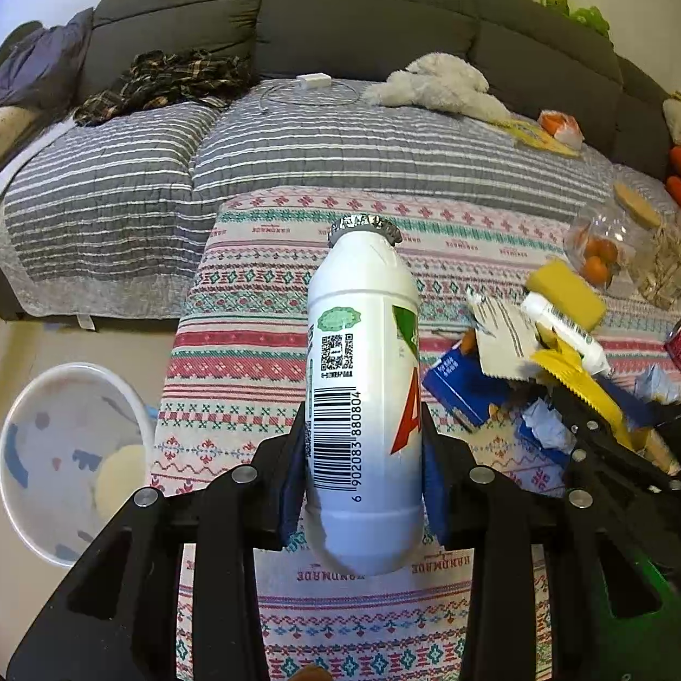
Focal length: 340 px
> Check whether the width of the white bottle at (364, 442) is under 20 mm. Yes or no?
no
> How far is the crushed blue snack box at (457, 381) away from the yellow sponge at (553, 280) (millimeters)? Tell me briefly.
Looks like 180 mm.
